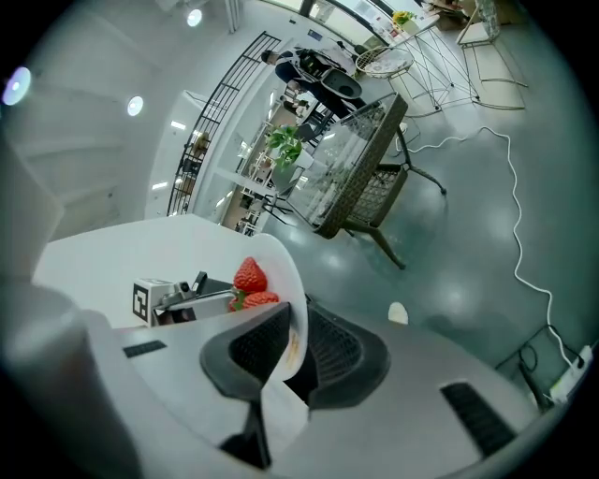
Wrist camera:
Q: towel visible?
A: no
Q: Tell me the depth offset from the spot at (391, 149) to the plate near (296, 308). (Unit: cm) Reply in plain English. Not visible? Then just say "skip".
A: Close to -98 centimetres.
